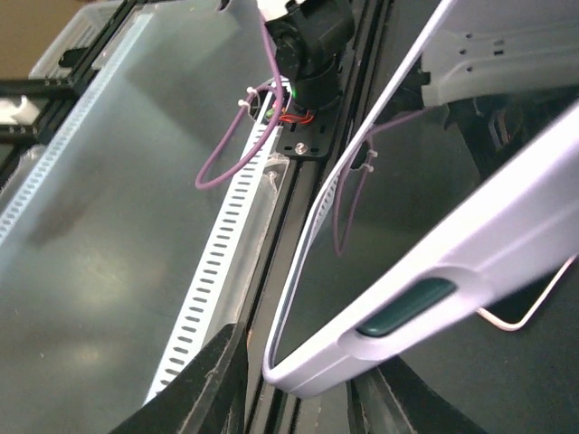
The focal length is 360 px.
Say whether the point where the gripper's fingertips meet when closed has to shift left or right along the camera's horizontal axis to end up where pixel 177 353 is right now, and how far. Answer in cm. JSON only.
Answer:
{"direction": "left", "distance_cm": 11.5}

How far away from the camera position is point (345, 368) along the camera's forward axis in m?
0.064

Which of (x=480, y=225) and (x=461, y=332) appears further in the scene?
(x=461, y=332)

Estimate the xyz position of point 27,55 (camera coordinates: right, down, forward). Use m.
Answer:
(-0.805, -0.507, 1.091)

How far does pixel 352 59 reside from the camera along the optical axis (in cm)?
50.6

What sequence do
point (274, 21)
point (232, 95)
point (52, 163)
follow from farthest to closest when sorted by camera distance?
point (52, 163) > point (232, 95) > point (274, 21)

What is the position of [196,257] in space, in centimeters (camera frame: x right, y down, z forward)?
(-10.5, 4.6, 41.9)

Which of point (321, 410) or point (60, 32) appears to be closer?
point (321, 410)

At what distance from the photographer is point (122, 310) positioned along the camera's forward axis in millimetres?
409

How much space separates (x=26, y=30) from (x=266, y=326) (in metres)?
1.268

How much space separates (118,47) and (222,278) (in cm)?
58.5

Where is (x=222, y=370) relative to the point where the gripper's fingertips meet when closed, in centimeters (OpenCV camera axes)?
(-1.5, -0.4, -2.8)

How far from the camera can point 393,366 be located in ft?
0.218

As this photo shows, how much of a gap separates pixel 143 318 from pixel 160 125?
30.5 cm

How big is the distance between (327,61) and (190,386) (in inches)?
16.04

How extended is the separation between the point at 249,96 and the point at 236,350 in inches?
19.27

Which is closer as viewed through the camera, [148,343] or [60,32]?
[148,343]

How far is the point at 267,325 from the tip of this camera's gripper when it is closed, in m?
0.277

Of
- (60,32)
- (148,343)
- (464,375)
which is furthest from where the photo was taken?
(60,32)

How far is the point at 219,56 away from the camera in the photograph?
0.603m

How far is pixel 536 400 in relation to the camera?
27.5cm

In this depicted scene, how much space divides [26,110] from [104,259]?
403 millimetres

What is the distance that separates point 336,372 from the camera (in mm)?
66

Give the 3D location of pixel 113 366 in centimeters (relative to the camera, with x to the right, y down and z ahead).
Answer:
(-18.6, 16.0, 37.8)

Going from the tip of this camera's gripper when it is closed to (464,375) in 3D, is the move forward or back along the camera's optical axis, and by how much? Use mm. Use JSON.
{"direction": "forward", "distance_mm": 199}

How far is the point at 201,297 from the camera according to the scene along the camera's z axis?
15.44 inches

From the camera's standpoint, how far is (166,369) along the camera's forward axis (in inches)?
14.26
